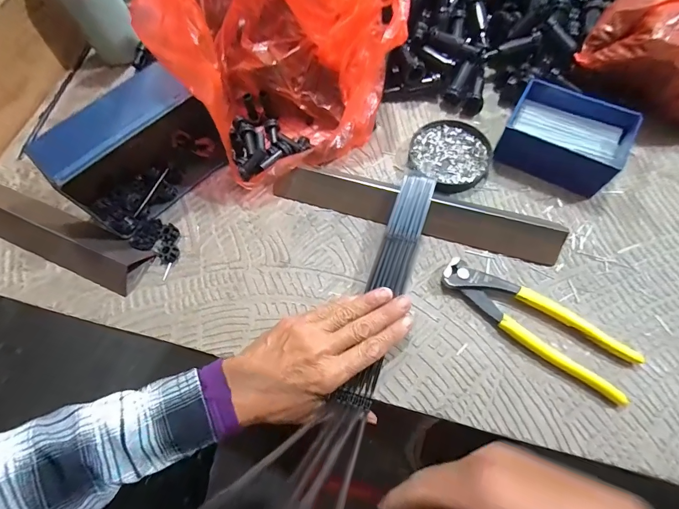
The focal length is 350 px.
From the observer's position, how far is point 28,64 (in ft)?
1.40

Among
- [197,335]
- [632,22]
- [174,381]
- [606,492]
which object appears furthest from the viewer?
[632,22]

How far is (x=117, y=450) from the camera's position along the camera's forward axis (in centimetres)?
22.8

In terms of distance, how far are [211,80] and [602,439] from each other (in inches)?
17.54

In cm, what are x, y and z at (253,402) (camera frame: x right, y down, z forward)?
(-6.4, 11.1, 25.8)

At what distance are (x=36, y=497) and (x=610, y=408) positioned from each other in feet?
1.33

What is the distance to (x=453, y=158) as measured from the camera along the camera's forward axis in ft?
1.23

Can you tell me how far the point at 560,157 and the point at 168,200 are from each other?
40.0 cm

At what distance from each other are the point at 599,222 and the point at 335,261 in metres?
0.26

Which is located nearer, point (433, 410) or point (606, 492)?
point (606, 492)

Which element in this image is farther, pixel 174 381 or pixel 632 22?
pixel 632 22

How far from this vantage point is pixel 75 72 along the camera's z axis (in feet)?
1.55

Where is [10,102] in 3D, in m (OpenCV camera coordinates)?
(-0.399, -0.184, 0.420)

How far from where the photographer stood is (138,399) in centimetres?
24.7

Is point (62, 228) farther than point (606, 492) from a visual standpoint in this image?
Yes

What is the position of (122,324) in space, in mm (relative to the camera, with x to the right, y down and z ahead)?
(-202, 65, 323)

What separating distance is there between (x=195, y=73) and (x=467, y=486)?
36.8 centimetres

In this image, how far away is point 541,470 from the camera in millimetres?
200

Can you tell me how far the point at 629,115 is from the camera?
34.4cm

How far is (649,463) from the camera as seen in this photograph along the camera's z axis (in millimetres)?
257

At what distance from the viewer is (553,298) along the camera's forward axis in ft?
1.02

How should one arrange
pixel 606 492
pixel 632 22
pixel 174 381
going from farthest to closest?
pixel 632 22, pixel 174 381, pixel 606 492

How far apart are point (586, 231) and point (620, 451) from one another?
0.621 feet
